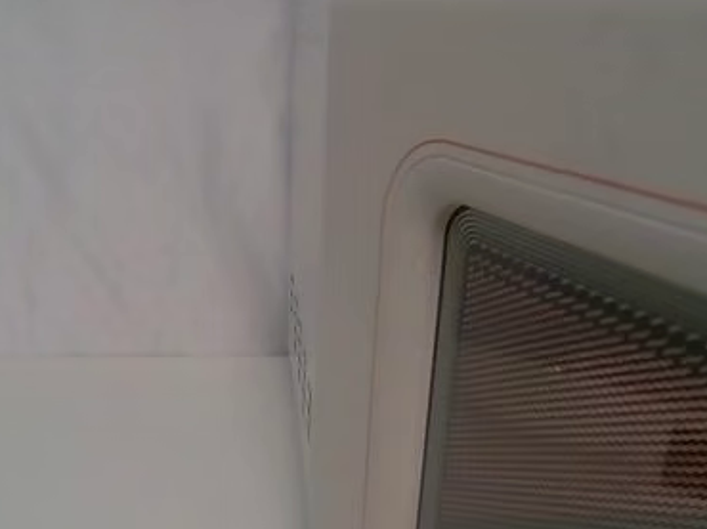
For this image, determine the depth of the spot at x=151, y=163. Reply in plain English. Answer: 51.4 centimetres.
Which is the more faraway one, the spot at x=344, y=472 or the spot at x=383, y=25? Reply in plain English. Answer: Looks like the spot at x=344, y=472.
Depth reading at the spot at x=344, y=465? Reply in plain English. Answer: About 26.1 centimetres.
